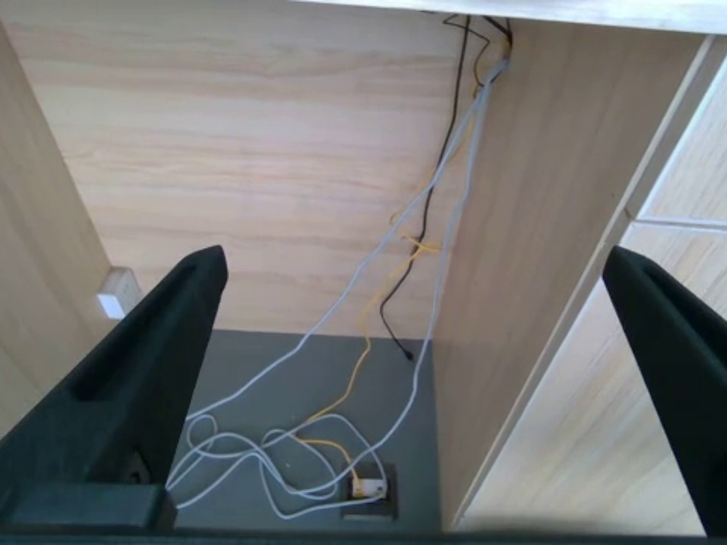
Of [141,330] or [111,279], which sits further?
[111,279]

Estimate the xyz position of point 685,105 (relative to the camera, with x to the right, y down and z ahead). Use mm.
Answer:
(192, -99, 301)

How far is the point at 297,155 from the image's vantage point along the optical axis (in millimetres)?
886

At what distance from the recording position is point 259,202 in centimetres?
96.3

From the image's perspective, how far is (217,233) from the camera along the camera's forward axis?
40.59 inches

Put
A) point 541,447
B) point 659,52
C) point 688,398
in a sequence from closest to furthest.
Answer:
point 688,398
point 659,52
point 541,447

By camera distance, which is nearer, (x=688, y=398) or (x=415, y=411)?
(x=688, y=398)

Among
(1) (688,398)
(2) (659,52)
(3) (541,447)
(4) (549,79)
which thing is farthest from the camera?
(3) (541,447)

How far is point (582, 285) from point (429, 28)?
1.546 feet

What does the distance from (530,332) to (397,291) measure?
22.45 inches

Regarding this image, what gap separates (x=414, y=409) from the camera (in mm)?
1102

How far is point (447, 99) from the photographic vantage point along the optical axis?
793mm

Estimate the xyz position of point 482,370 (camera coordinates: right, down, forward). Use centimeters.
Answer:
(17.2, 14.3, 73.2)

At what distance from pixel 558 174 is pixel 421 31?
13.97 inches

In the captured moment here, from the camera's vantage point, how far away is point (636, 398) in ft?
1.654

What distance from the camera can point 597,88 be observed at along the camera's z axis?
422mm

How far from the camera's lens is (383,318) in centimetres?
117.3

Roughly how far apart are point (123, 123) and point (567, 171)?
0.721 metres

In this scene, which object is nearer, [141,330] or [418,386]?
[141,330]

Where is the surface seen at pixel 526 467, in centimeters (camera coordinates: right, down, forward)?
(21.0, 25.1, 64.8)

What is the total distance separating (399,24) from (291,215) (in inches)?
15.60

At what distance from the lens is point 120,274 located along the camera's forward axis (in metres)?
1.083

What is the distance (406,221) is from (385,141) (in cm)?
17.0
